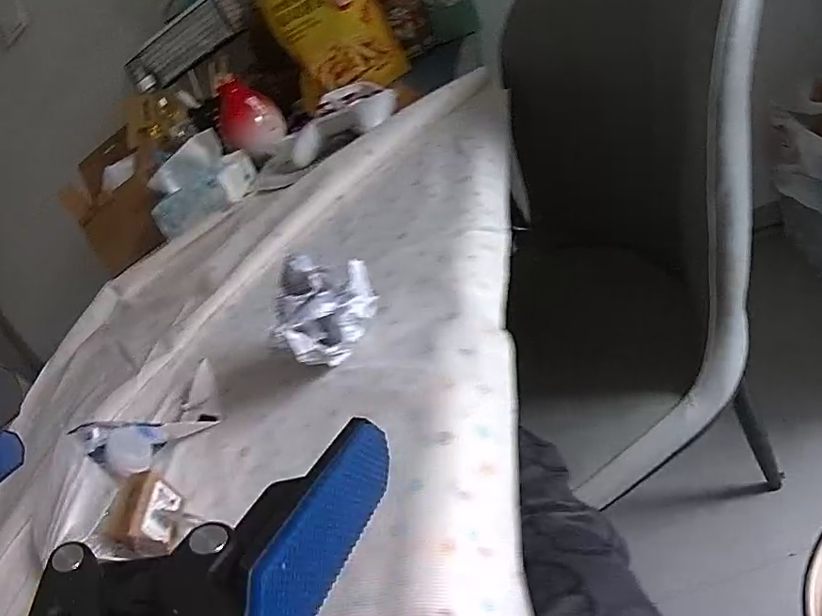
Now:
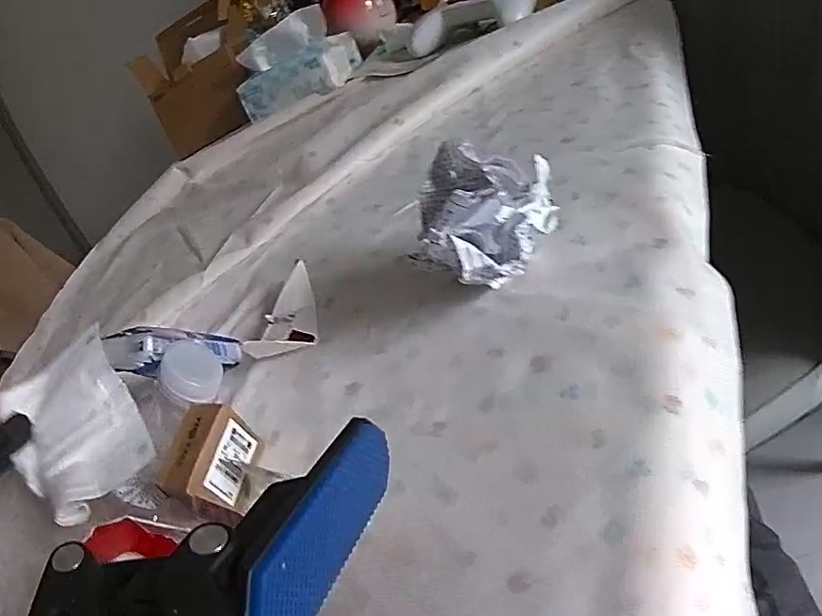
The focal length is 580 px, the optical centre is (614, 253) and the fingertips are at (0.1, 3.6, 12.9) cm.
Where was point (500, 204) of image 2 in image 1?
[322, 302]
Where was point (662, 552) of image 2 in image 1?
[428, 543]
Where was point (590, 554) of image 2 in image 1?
[381, 548]
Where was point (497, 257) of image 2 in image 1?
[326, 341]
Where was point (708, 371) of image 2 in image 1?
[480, 411]
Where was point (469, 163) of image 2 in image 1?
[300, 272]
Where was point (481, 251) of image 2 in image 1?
[312, 339]
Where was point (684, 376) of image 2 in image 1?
[457, 417]
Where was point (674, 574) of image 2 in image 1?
[436, 558]
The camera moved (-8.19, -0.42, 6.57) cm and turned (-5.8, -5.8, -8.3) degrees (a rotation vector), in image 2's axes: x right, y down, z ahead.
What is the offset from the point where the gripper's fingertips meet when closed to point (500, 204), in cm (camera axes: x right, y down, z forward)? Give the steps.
In image 1: (322, 302)
Lens distortion: too large to triangulate
Depth ≈ 23.6 cm
Right of the camera = (x − centre x) × depth ÷ focal length = (500 − 614) × 23.6 ÷ 580 = -4.6 cm
Down from the camera = (y − centre y) × depth ÷ focal length = (204 − 253) × 23.6 ÷ 580 = -2.0 cm
From the fingertips = (right, down, depth) − fingertips = (-4.6, -2.0, 23.6) − (0.1, 3.6, 12.9) = (-4.7, -5.6, 10.7) cm
If I closed now, would that point be between the fingertips? no
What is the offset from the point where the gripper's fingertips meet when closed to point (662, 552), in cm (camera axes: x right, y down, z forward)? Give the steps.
In image 1: (428, 543)
Lens distortion: too large to triangulate
Depth ≈ 15.5 cm
Right of the camera ≈ 1.4 cm
Down from the camera ≈ 8.9 cm
From the fingertips = (right, down, depth) − fingertips = (1.4, 8.9, 15.5) − (0.1, 3.6, 12.9) = (1.3, 5.3, 2.6) cm
If I closed now, would that point be between the fingertips? no
